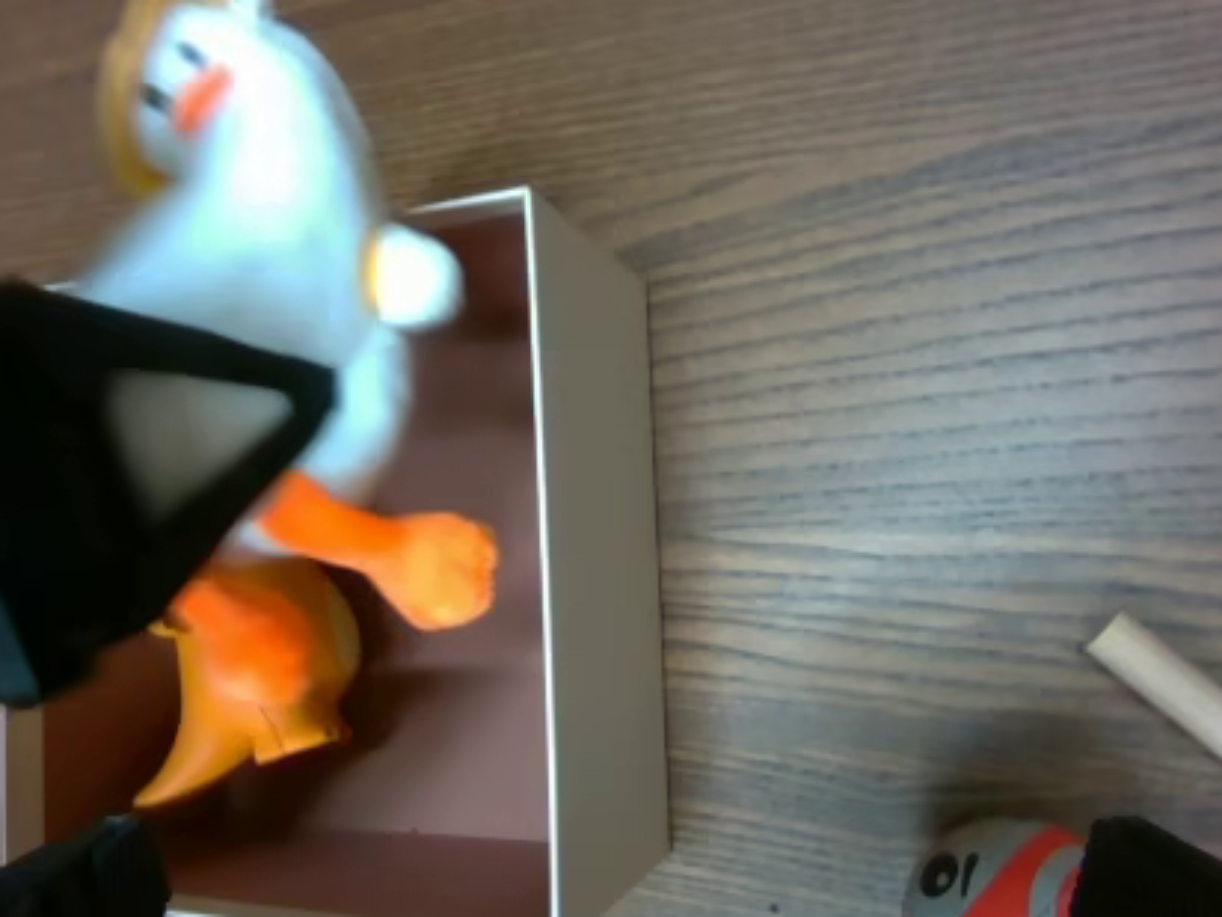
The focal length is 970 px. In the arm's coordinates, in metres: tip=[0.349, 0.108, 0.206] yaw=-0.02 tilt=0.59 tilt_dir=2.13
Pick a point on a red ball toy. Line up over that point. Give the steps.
Red ball toy: at (992, 888)
Going straight down, the gripper lands at: (847, 668)
Gap right in the image ≈ 0.040 m
Gap up in the image ≈ -0.046 m
Image right, in the arm's axes = (cos(yaw), sin(yaw)) = (cos(-0.02), sin(-0.02)) = (1.000, -0.020)
Image up, in the arm's axes = (-sin(yaw), cos(yaw)) = (0.020, 1.000)
Move = gap right * image right + gap up * image up = 0.040 * (1.000, -0.020) + (-0.046) * (0.020, 1.000) = (0.039, -0.047) m
Target = tip + move = (0.349, 0.108) + (0.039, -0.047) = (0.388, 0.061) m
Length of the move = sqrt(0.039^2 + (-0.047)^2) = 0.061 m
Lined up before the move (within 0.02 m)? 0.061 >= 0.02, so no
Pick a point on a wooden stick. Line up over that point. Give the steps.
Wooden stick: at (1137, 657)
Going straight down, the gripper lands at: (847, 668)
Gap right in the image ≈ 0.078 m
Gap up in the image ≈ 0.008 m
Image right, in the arm's axes = (cos(yaw), sin(yaw)) = (cos(-0.02), sin(-0.02)) = (1.000, -0.020)
Image up, in the arm's axes = (-sin(yaw), cos(yaw)) = (0.020, 1.000)
Move = gap right * image right + gap up * image up = 0.078 * (1.000, -0.020) + 0.008 * (0.020, 1.000) = (0.078, 0.006) m
Target = tip + move = (0.349, 0.108) + (0.078, 0.006) = (0.427, 0.114) m
Length of the move = sqrt(0.078^2 + 0.006^2) = 0.078 m
Lined up before the move (within 0.02 m)? 0.078 >= 0.02, so no
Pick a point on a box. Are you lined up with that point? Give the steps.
Box: at (458, 832)
Going straight down, the gripper lands at: (847, 668)
Gap right in the image ≈ -0.135 m
Gap up in the image ≈ -0.063 m
Image right, in the arm's axes = (cos(yaw), sin(yaw)) = (cos(-0.02), sin(-0.02)) = (1.000, -0.020)
Image up, in the arm's axes = (-sin(yaw), cos(yaw)) = (0.020, 1.000)
Move = gap right * image right + gap up * image up = -0.135 * (1.000, -0.020) + (-0.063) * (0.020, 1.000) = (-0.136, -0.060) m
Target = tip + move = (0.349, 0.108) + (-0.136, -0.060) = (0.213, 0.048) m
Length of the move = sqrt((-0.136)^2 + (-0.060)^2) = 0.149 m
Lined up (within 0.02 m)? 0.149 >= 0.02, so no
